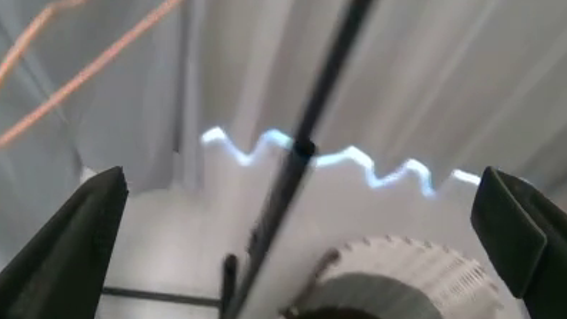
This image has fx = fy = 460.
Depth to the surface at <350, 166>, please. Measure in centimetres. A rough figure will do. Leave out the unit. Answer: 144
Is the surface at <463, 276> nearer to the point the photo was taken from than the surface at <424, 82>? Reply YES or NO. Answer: YES.
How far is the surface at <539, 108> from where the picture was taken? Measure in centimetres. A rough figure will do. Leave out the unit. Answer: 125
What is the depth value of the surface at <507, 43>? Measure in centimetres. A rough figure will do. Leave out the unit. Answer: 109
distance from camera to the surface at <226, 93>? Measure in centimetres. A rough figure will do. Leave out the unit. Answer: 122
